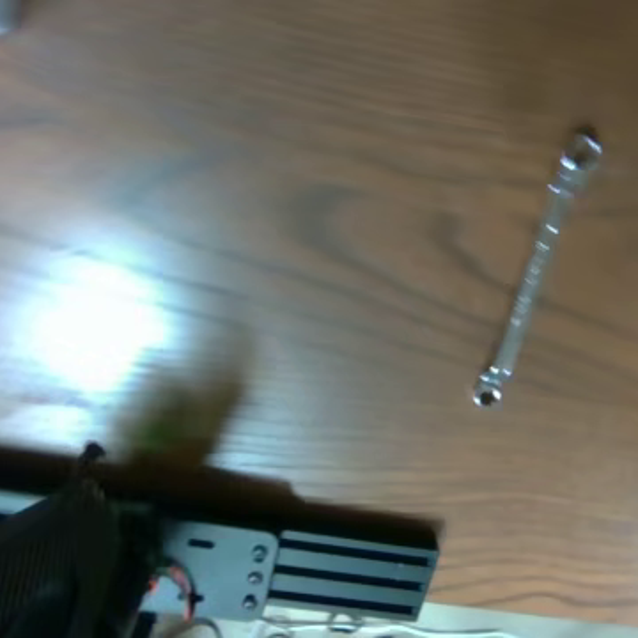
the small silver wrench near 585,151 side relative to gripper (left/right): right
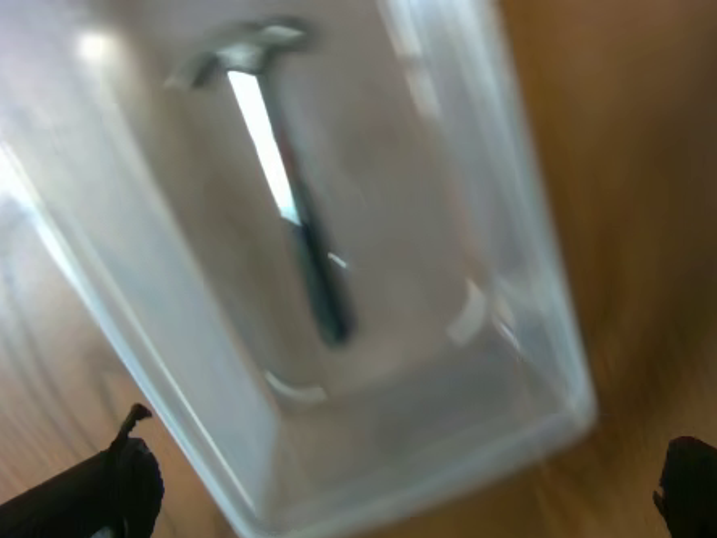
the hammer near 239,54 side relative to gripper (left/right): left
